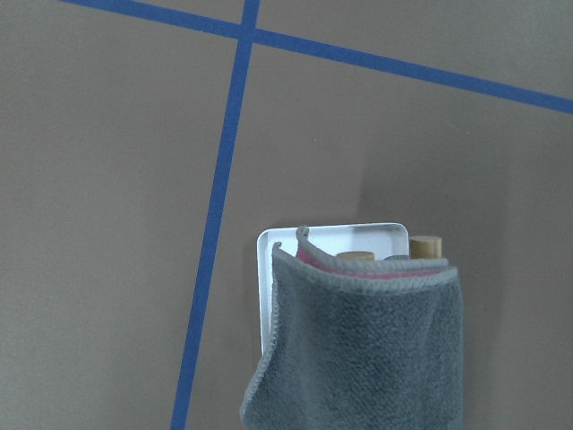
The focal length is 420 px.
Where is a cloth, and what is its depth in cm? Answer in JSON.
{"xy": [366, 349], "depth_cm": 15.8}
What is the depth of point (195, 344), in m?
0.29
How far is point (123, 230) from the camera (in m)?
0.28
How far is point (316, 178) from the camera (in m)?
0.29
